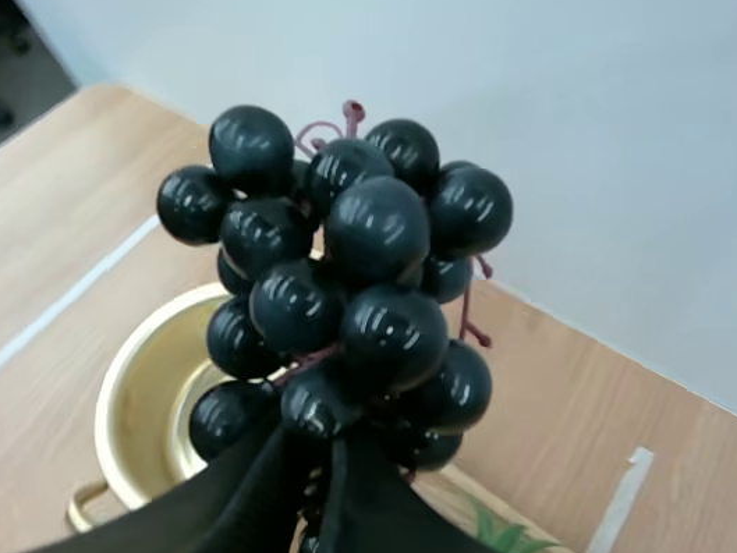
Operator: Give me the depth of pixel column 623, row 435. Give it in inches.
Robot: 14.8 inches
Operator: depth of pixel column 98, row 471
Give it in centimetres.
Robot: 39.0 centimetres
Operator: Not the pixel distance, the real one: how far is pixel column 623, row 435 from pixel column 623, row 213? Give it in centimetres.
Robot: 16.8 centimetres
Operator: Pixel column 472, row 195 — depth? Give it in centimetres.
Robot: 11.6 centimetres
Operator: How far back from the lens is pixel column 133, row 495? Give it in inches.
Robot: 12.0 inches
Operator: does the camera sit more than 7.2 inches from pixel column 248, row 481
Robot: no
